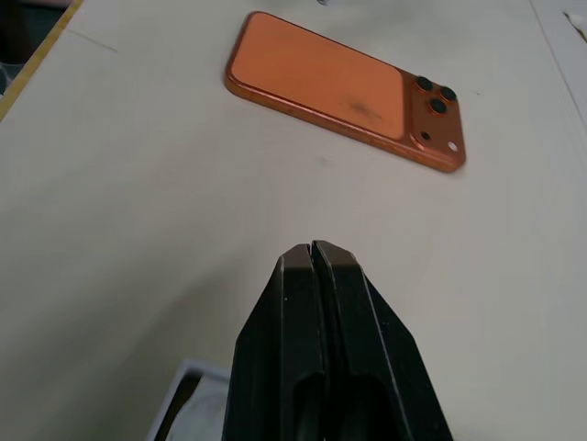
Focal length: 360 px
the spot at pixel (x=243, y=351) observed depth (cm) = 6
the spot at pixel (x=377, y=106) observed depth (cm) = 23
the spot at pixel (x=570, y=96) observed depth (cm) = 33
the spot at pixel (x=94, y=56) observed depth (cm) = 19
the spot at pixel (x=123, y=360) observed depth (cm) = 13
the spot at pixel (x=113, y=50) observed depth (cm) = 19
